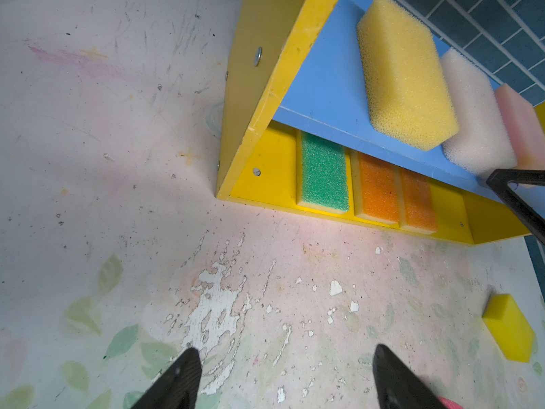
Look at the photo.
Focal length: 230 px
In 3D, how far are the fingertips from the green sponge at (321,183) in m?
About 0.224 meters.
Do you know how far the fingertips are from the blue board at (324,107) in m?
About 0.145 meters.
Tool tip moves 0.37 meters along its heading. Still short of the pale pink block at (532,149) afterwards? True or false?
False.
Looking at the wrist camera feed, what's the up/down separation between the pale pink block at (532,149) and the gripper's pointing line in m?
0.044 meters up.
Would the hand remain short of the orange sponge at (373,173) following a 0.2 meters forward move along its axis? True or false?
True.
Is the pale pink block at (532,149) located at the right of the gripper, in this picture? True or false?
True.
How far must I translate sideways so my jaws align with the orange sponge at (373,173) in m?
0.136 meters to the right.
